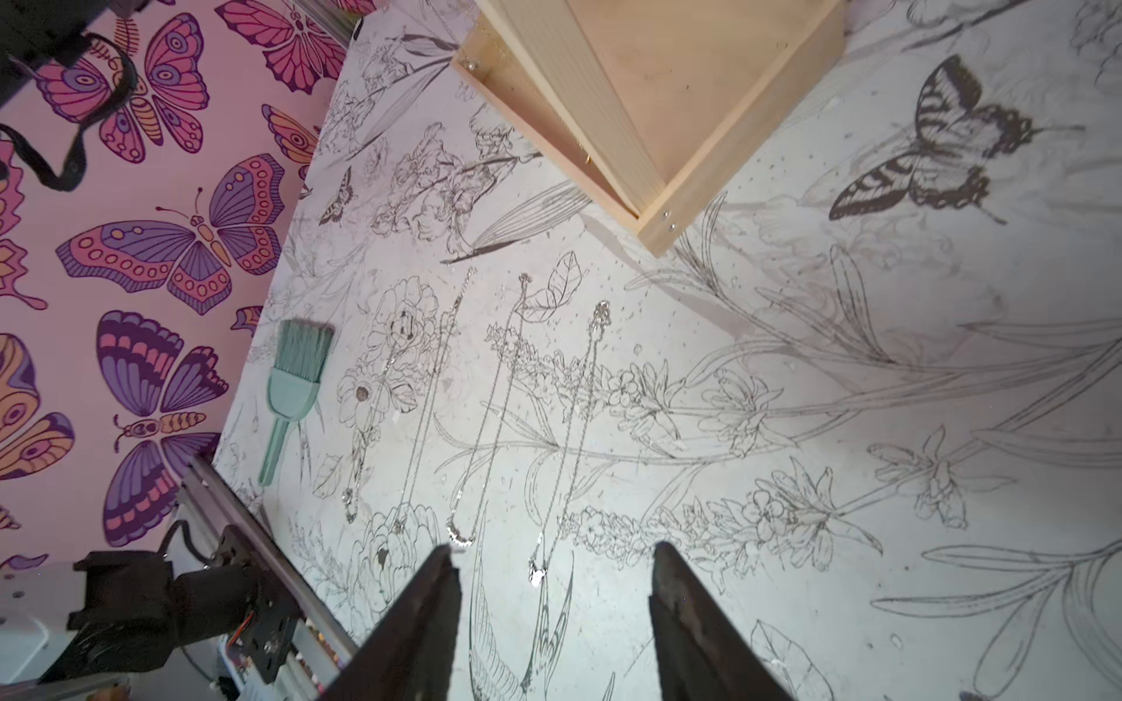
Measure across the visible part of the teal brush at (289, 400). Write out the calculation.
Real size ≈ 19.4 cm
Endpoints: (270, 484), (308, 321)
Size in the image = √((308 - 270)² + (484 - 321)²) = 167 px
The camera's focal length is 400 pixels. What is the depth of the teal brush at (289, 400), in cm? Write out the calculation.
Depth = focal length · real size / size in the image = 400 · 19.4 / 167 = 46.5 cm
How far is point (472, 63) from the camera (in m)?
0.389
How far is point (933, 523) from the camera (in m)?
0.171
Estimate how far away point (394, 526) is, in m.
0.351
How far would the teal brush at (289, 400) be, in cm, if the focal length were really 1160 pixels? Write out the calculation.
Depth = focal length · real size / size in the image = 1160 · 19.4 / 167 = 134.8 cm
